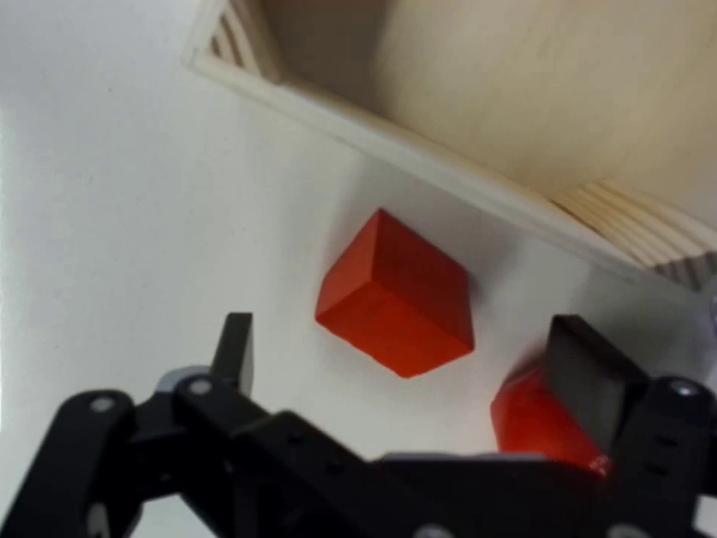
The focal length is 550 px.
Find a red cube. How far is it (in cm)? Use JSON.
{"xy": [396, 295], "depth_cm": 15.5}
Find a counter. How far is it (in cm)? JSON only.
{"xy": [111, 246], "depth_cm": 19.3}
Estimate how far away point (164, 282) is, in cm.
19.7
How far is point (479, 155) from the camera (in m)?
0.17
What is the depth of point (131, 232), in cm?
19.0
